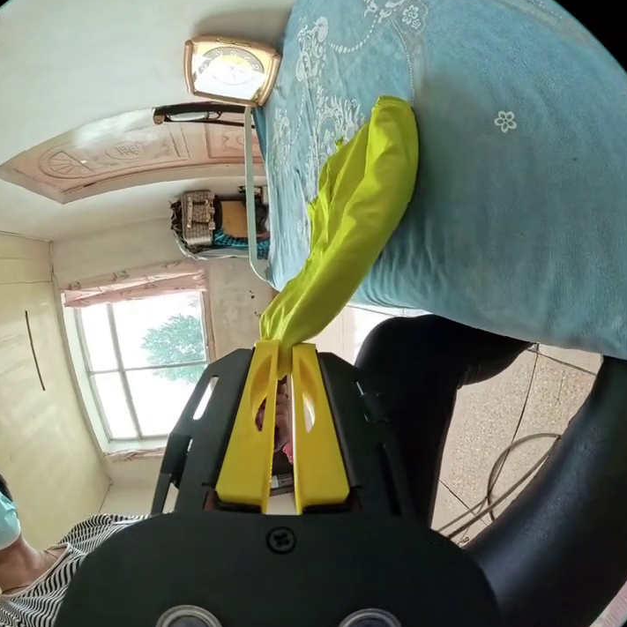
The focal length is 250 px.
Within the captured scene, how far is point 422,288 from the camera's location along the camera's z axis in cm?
32.9

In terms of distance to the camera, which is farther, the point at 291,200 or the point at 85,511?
the point at 85,511

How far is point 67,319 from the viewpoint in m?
2.746

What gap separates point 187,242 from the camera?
2615mm

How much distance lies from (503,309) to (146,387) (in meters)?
4.765

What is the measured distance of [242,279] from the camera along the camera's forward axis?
365.4 cm

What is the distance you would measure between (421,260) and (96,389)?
519.0 centimetres

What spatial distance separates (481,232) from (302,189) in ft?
2.174

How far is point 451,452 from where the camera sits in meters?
0.953

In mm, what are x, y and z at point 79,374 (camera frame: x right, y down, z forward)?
(-3995, 910, 2913)

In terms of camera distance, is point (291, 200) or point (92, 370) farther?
point (92, 370)

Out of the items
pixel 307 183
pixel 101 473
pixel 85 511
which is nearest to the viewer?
pixel 307 183

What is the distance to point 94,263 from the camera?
9.226 ft

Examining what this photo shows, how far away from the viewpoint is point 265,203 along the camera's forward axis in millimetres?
2702

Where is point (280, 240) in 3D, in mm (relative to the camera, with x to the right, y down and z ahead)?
(-136, -321, 1052)

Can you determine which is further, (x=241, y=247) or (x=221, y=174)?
(x=241, y=247)

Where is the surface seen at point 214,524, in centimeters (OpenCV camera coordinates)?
(-2.1, 4.6, 3.8)

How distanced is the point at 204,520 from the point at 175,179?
2.878m

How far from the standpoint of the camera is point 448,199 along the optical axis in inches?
10.39

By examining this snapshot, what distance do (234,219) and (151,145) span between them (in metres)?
1.361

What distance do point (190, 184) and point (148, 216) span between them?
1164mm

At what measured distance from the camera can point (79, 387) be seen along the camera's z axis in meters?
2.852

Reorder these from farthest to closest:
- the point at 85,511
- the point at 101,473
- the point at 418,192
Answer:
the point at 101,473, the point at 85,511, the point at 418,192
